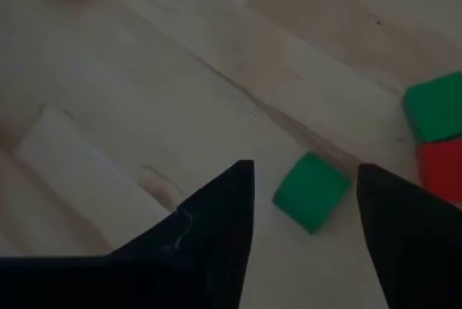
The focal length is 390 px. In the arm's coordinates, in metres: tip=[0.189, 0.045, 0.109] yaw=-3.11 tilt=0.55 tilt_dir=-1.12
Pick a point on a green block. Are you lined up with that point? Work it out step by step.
Green block: at (312, 192)
Spot straight below the gripper: (343, 168)
Gap right in the picture ~ -0.015 m
Gap up in the picture ~ -0.014 m
Picture right, in the arm's axes = (cos(yaw), sin(yaw)) = (cos(-3.11), sin(-3.11)) = (-1.000, -0.032)
Picture up, in the arm's axes = (-sin(yaw), cos(yaw)) = (0.032, -1.000)
Move = gap right * picture right + gap up * picture up = -0.015 * (-1.000, -0.032) + (-0.014) * (0.032, -1.000) = (0.015, 0.014) m
New position = tip + move = (0.189, 0.045) + (0.015, 0.014) = (0.204, 0.059) m
Length of the move = sqrt(0.015**2 + 0.014**2) = 0.021 m
Lined up (within 0.02 m)? 0.021 >= 0.02, so no
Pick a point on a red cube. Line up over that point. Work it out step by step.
Red cube: at (455, 170)
Spot straight below the gripper: (343, 168)
Gap right in the picture ~ 0.057 m
Gap up in the picture ~ -0.001 m
Picture right, in the arm's axes = (cos(yaw), sin(yaw)) = (cos(-3.11), sin(-3.11)) = (-1.000, -0.032)
Picture up, in the arm's axes = (-sin(yaw), cos(yaw)) = (0.032, -1.000)
Move = gap right * picture right + gap up * picture up = 0.057 * (-1.000, -0.032) + (-0.001) * (0.032, -1.000) = (-0.057, -0.001) m
New position = tip + move = (0.189, 0.045) + (-0.057, -0.001) = (0.132, 0.044) m
Length of the move = sqrt((-0.057)**2 + (-0.001)**2) = 0.057 m
Lined up before the move (within 0.02 m)? 0.057 >= 0.02, so no
